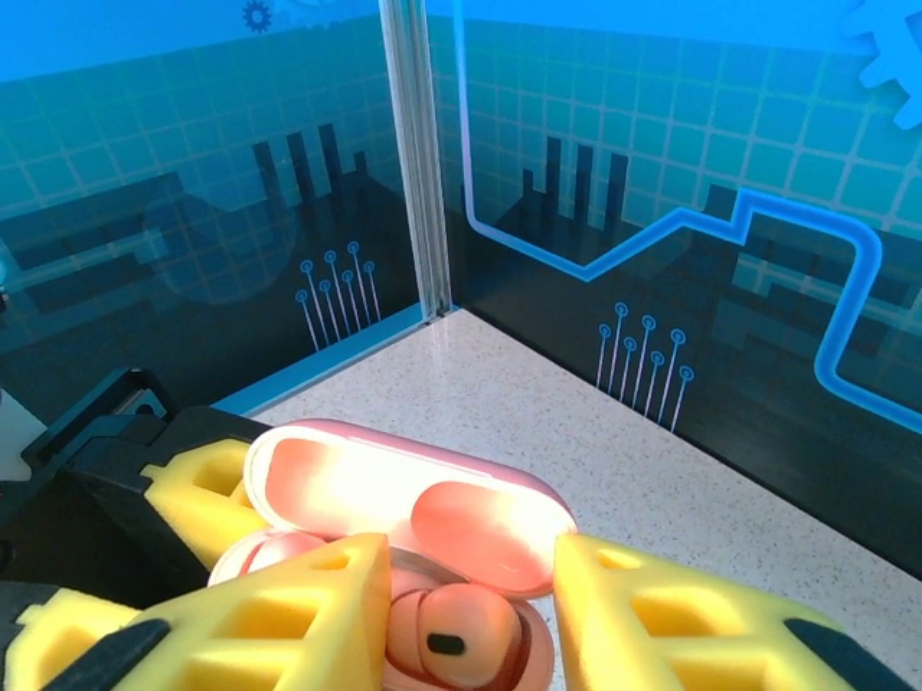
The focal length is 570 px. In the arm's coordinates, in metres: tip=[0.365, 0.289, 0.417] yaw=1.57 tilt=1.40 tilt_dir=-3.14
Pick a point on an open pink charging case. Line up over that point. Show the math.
Open pink charging case: pixel (404, 497)
Spot straight below the gripper: (471, 563)
Gap right in the image ~ -0.011 m
Gap up in the image ~ 0.009 m
Image right, in the arm's axes = (cos(yaw), sin(yaw)) = (cos(1.57), sin(1.57)) = (0.001, 1.000)
Image up, in the arm's axes = (-sin(yaw), cos(yaw)) = (-1.000, 0.001)
Move = gap right * image right + gap up * image up = -0.011 * (0.001, 1.000) + 0.009 * (-1.000, 0.001) = (-0.009, -0.011) m
Goal = tip + move = (0.365, 0.289) + (-0.009, -0.011) = (0.356, 0.278) m
Distance to move = sqrt((-0.009)**2 + (-0.011)**2) = 0.014 m
Lined up already (within 0.02 m)? 0.014 < 0.02, so yes
